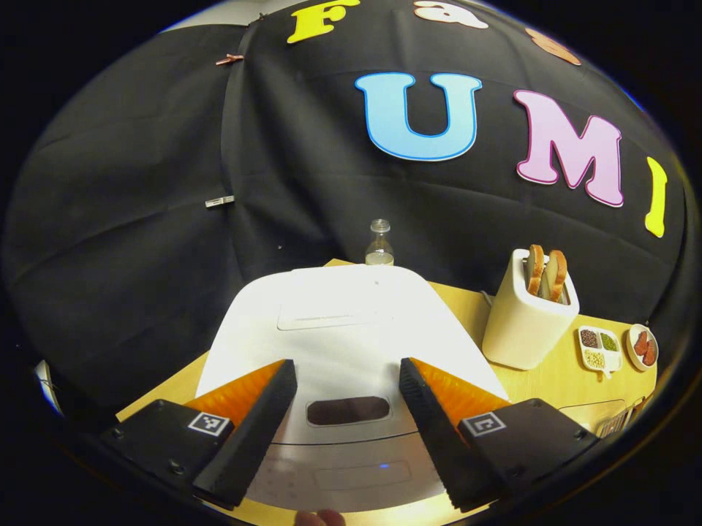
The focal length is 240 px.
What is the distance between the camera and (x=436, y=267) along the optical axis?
61.3 cm

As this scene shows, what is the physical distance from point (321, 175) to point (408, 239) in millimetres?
318

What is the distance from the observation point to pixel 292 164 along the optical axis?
0.64m

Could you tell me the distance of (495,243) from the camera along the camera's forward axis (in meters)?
0.51

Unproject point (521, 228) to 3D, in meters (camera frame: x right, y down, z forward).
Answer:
(0.420, -0.098, 0.462)

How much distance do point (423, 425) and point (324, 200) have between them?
65.4 centimetres

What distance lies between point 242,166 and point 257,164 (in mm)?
67

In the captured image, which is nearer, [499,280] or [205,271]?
[499,280]

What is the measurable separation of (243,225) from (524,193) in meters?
0.90

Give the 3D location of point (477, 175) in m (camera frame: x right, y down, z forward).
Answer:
(0.301, -0.234, 0.460)

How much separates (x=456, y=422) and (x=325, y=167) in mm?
671

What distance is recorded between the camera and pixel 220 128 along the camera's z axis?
613mm

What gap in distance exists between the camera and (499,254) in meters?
0.52

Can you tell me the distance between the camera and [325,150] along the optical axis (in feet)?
1.93

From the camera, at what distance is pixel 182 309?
0.70 metres

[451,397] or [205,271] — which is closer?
[451,397]

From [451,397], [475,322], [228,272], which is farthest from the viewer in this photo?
[228,272]

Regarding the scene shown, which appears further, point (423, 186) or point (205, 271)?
point (205, 271)

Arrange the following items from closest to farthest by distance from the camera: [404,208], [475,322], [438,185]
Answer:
[475,322]
[438,185]
[404,208]

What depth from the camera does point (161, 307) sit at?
62.7 centimetres

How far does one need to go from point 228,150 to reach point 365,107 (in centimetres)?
50.2

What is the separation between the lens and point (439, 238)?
0.57 meters

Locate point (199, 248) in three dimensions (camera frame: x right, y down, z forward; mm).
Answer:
(-542, -60, 716)
